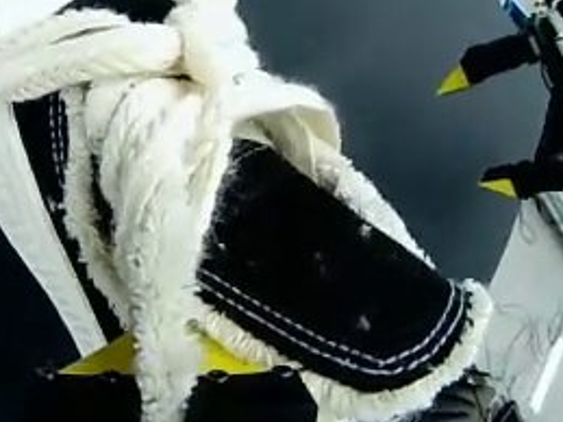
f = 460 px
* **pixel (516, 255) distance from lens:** 171.6 cm.
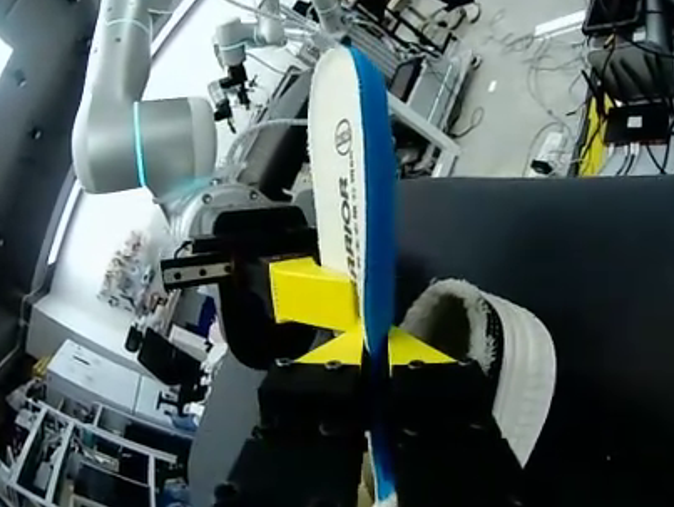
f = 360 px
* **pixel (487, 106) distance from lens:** 148.1 cm.
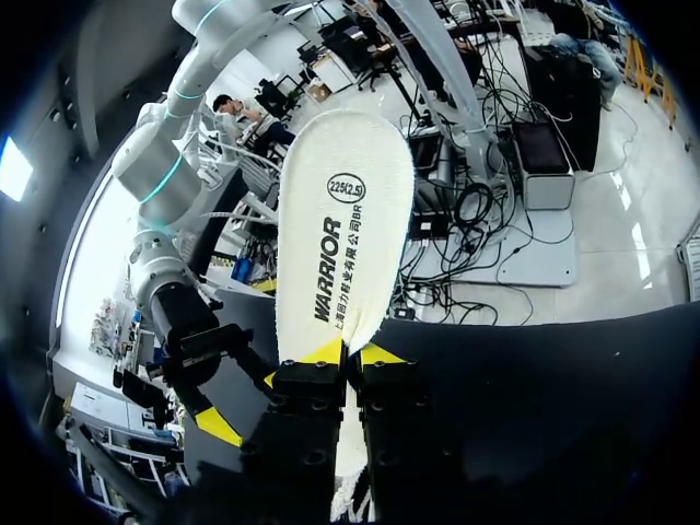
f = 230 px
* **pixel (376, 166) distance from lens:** 9.0 cm.
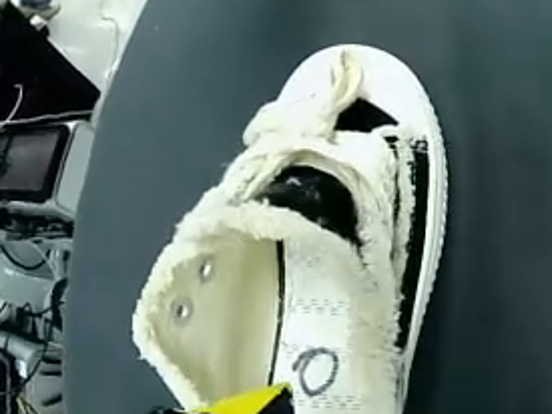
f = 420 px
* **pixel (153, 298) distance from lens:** 14.7 cm.
